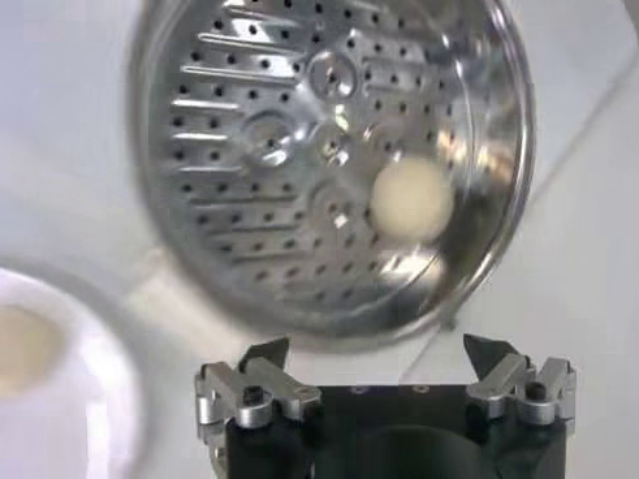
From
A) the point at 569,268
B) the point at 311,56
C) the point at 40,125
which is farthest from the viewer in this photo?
the point at 569,268

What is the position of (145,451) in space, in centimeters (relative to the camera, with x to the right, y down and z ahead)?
(-18.8, 22.9, 47.7)

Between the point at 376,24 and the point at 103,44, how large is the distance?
26.0cm

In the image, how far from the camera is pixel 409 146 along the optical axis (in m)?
0.375

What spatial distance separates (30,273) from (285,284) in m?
0.254

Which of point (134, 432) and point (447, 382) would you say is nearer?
point (134, 432)

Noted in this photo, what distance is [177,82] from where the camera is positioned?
1.008ft

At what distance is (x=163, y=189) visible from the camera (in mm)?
309

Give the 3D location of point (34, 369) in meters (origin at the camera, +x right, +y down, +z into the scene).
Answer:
(-0.270, 0.124, 0.430)

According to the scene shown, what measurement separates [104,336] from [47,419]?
0.331 feet

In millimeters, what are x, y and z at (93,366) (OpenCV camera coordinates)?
(-222, 125, 441)

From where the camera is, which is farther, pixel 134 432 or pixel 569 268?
pixel 569 268

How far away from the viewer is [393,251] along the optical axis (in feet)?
1.246

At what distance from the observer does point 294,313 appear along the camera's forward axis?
344 mm

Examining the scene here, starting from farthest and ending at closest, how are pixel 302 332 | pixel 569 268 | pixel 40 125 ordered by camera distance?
pixel 569 268, pixel 40 125, pixel 302 332

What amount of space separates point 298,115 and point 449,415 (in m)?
0.259

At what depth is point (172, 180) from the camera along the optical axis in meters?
0.312

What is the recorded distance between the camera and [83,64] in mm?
422

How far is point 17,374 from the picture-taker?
16.79 inches

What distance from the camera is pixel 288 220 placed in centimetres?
34.9

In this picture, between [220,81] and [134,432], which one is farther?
[134,432]

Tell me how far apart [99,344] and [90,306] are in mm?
39

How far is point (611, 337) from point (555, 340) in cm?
6.1
